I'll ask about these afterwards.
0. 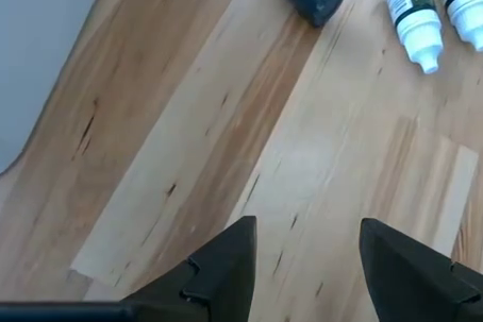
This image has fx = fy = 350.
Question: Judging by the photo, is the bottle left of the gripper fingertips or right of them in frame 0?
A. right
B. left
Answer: A

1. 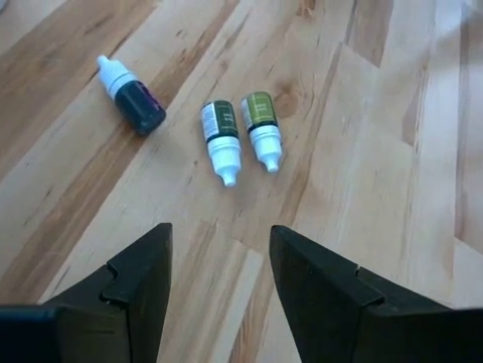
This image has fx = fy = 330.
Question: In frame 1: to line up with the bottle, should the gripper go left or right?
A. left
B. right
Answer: A

